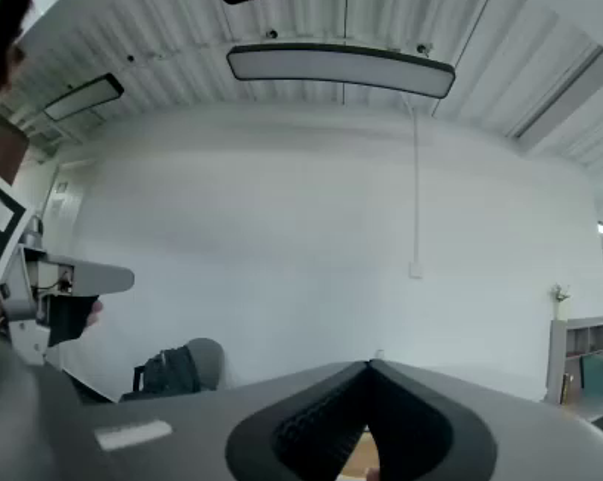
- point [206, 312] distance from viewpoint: 1.4 m.
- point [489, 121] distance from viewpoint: 1.3 m.
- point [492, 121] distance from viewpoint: 1.2 m.
